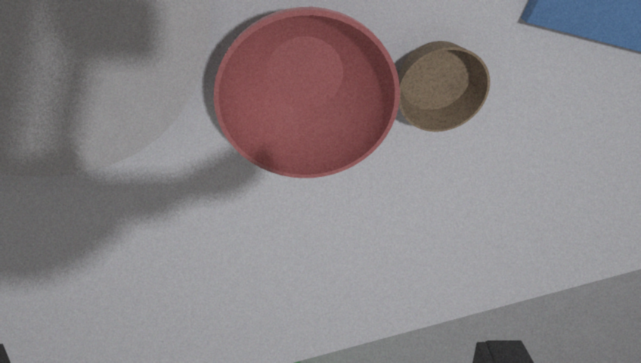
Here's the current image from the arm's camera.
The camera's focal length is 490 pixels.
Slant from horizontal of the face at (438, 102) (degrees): 0
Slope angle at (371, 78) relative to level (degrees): 51
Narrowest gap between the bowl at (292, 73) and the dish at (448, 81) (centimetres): 1.0
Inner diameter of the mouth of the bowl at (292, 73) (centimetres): 9.8
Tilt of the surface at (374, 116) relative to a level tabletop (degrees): 64
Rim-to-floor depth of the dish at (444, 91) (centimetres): 1.9
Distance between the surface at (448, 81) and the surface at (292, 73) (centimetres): 10.1
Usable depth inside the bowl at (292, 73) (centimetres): 3.9
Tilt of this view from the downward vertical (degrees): 37
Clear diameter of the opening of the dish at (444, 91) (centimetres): 5.3
